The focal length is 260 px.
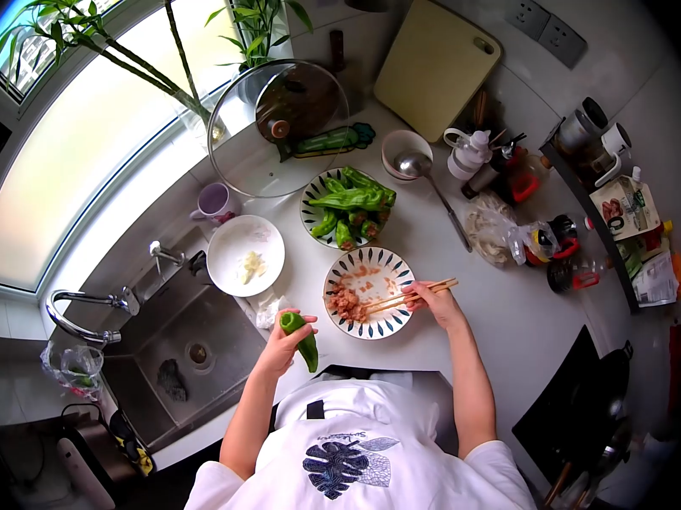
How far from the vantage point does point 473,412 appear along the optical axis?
1.147 ft

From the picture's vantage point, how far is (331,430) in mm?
295

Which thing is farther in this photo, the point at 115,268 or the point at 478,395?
the point at 115,268

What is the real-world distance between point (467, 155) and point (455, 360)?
428mm

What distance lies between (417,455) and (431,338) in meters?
0.399

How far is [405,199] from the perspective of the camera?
26.72 inches

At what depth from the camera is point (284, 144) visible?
24.46 inches

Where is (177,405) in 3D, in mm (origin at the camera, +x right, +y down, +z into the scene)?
(-597, 570, 715)

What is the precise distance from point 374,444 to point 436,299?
29.9 centimetres

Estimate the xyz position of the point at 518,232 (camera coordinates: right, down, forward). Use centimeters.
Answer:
(39.9, -4.9, 48.4)

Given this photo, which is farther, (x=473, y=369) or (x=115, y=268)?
(x=115, y=268)

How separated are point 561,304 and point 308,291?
759mm

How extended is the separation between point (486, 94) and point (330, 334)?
28.65 inches

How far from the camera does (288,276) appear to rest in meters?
0.631

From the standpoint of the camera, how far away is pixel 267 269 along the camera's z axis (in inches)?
24.25

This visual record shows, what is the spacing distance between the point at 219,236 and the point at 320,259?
0.262 m

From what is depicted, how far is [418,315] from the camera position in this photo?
0.593 meters

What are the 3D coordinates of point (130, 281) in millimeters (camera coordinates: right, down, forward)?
(-623, 83, 594)

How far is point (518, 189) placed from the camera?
0.554 m

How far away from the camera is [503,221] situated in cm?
54.9
